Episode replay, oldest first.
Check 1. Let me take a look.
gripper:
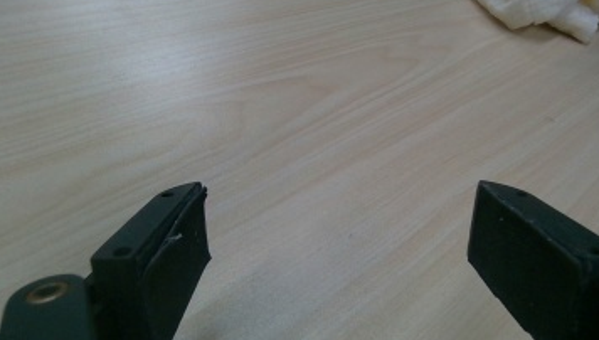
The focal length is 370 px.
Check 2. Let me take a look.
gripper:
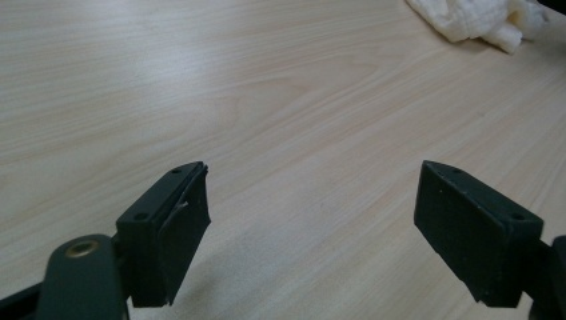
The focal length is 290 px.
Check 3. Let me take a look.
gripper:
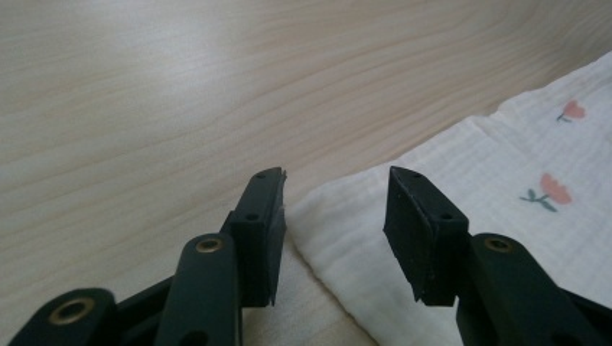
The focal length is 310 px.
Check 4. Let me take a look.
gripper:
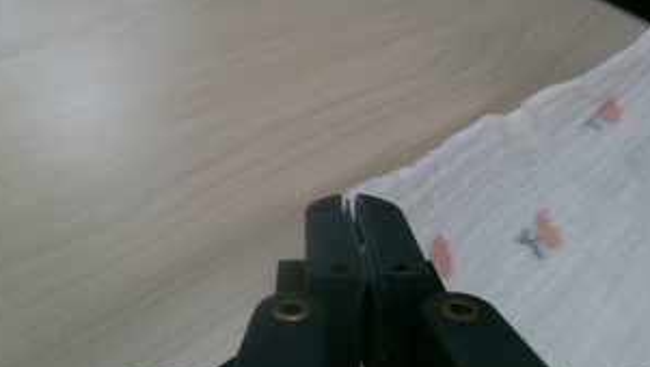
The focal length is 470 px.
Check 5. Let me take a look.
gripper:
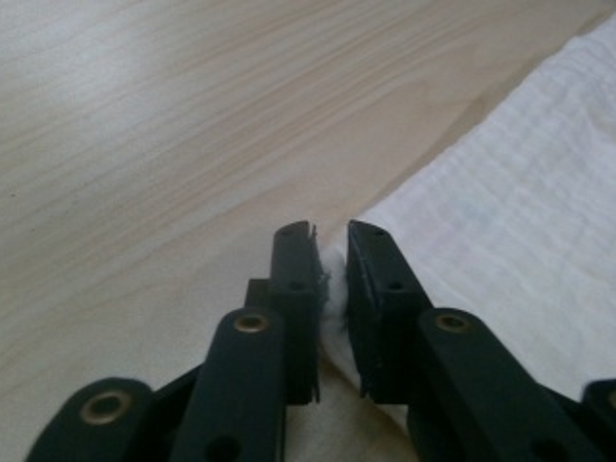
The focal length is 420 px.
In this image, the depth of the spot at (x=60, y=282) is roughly 11 centimeters.
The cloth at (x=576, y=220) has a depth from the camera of 14 centimeters.
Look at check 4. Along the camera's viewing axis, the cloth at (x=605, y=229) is 23 centimeters out.
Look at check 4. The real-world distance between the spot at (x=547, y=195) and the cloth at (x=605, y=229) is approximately 3 centimeters.
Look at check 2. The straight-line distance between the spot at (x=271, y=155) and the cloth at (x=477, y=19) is 28 centimeters.
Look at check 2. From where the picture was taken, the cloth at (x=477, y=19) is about 30 centimeters away.
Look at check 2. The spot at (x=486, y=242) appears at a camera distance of 7 centimeters.
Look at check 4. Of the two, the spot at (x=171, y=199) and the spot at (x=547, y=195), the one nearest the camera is the spot at (x=171, y=199).
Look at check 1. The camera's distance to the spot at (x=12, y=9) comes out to 22 centimeters.
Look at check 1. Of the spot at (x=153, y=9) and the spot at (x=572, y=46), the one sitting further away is the spot at (x=572, y=46).
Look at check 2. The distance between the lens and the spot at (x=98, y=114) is 17 centimeters.
